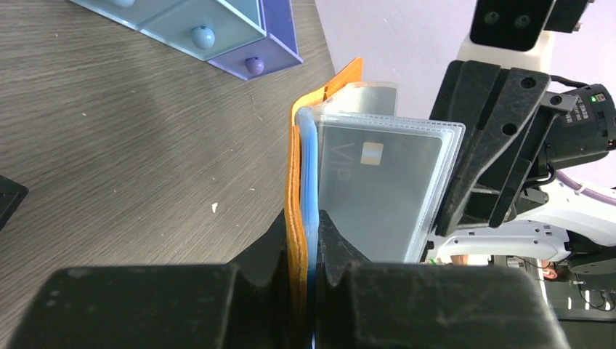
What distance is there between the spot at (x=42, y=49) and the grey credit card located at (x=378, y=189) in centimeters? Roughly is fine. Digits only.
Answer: 21
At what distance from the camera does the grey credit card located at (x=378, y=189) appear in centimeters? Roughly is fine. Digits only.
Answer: 14
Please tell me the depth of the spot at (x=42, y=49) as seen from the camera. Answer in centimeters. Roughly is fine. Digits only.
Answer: 19
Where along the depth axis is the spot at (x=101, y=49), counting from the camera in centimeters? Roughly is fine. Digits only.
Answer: 22
